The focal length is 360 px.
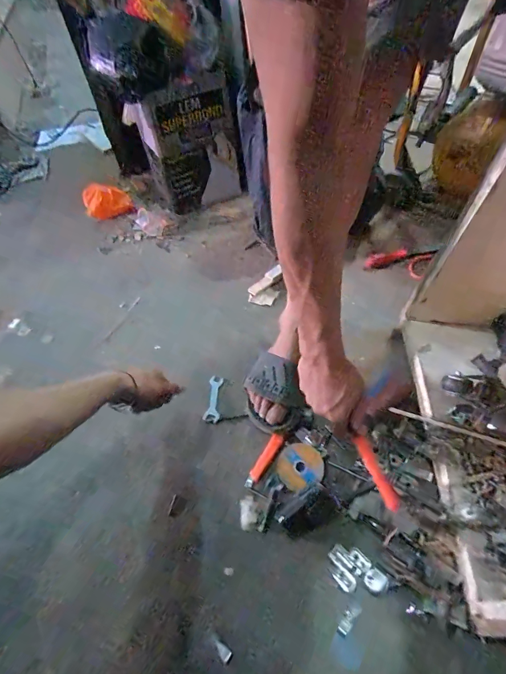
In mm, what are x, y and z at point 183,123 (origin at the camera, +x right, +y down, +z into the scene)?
(-188, -578, 975)

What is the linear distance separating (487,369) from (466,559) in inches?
11.26

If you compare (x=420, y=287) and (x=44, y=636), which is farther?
(x=420, y=287)

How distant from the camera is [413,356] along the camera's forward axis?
690 millimetres

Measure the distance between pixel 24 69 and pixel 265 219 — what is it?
1.92 m

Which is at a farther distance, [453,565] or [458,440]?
[458,440]

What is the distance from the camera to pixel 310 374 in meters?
0.49

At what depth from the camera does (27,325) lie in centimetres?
88.6

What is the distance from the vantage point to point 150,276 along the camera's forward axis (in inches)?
37.77

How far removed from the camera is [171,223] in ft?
3.52

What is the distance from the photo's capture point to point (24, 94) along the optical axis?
181.8 cm

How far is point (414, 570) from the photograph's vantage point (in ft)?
1.61

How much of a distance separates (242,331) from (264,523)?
17.01 inches

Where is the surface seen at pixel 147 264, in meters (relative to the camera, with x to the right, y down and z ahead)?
(-0.289, -0.200, 0.990)

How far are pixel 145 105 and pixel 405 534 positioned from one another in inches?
41.08

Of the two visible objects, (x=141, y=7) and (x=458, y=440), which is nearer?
(x=458, y=440)

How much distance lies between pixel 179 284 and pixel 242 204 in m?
0.34

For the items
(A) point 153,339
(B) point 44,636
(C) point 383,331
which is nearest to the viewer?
(B) point 44,636

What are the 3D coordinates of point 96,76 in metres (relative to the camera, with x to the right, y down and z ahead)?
(-0.468, -0.778, 1.074)

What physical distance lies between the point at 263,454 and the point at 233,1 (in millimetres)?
1071

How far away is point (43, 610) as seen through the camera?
50.1 cm

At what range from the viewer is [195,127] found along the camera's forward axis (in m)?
1.00

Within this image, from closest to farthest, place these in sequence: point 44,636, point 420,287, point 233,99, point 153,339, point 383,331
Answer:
point 44,636 → point 420,287 → point 153,339 → point 233,99 → point 383,331
